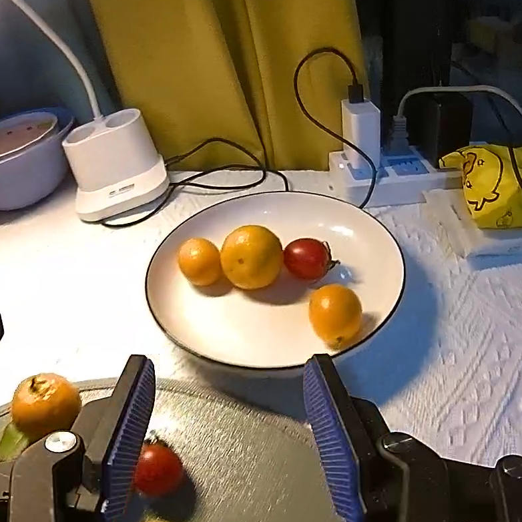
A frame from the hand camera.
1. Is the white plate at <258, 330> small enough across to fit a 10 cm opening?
Nope
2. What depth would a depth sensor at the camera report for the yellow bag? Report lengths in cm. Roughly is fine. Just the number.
27
